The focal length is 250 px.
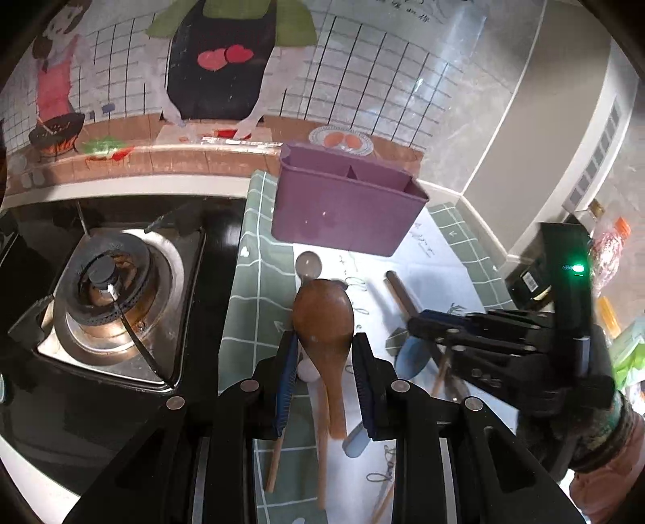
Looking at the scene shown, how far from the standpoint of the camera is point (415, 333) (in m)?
0.199

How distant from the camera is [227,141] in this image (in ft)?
1.166

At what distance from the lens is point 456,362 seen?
5.01 inches

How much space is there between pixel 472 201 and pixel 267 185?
1.440ft

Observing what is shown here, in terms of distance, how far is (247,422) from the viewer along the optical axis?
6.4 centimetres

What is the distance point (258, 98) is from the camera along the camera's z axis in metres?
0.309

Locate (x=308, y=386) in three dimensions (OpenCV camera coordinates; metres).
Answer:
(-0.014, 0.101, 0.202)

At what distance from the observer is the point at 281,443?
0.159m

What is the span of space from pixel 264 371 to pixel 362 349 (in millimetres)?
44

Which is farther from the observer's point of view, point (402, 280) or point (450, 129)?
point (450, 129)

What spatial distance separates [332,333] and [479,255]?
1.380 feet

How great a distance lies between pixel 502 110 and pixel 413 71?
228 millimetres

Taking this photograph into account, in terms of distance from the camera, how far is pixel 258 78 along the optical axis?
28.3 cm

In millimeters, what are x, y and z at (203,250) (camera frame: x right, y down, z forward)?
(-143, -27, 271)

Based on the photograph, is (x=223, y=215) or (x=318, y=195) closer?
(x=318, y=195)

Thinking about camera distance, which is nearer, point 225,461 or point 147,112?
point 225,461

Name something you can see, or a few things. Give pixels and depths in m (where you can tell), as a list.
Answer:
- brown wooden spoon (324, 323): 0.120 m
- purple utensil holder (346, 204): 0.282 m
- gas stove burner (103, 292)
- green checked mat (258, 274): 0.251 m

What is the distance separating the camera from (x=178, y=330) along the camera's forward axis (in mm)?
195
